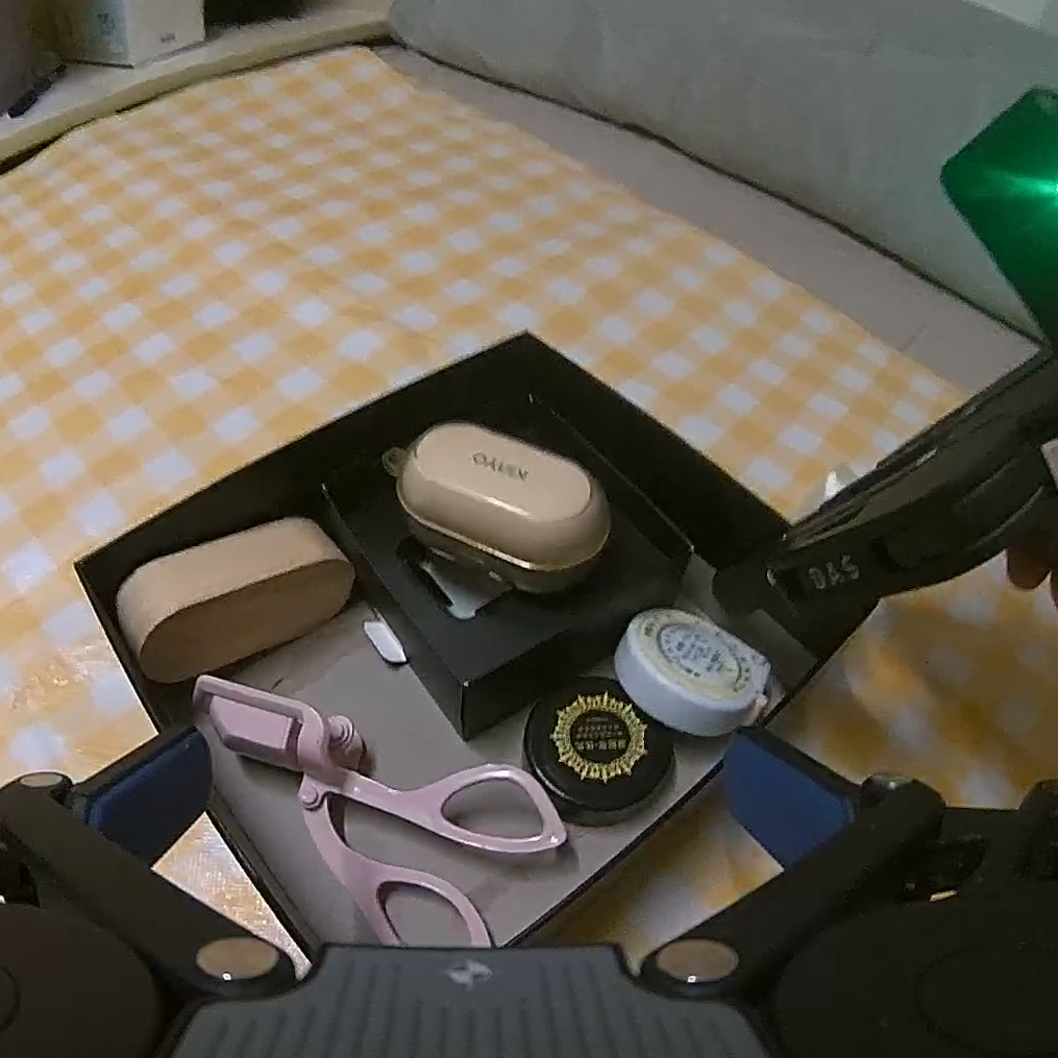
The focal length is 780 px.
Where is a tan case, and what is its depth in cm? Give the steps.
Position in the image: (505, 498)
Endpoints: (467, 573), (520, 440)
Size in the image = √((520 − 467)² + (573 − 440)²) = 143 px
True size ≈ 4.8 cm
Distance = focal length × true size ÷ size in the image = 780 × 4.8 ÷ 143 = 26.2 cm
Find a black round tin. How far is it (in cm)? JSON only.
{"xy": [599, 748], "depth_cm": 24.2}
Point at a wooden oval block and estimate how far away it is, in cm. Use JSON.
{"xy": [236, 597], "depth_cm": 25.0}
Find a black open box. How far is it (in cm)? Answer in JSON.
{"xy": [223, 507], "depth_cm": 25.7}
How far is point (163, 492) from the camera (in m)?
0.325
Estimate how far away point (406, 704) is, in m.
0.271
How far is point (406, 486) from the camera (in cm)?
25.9
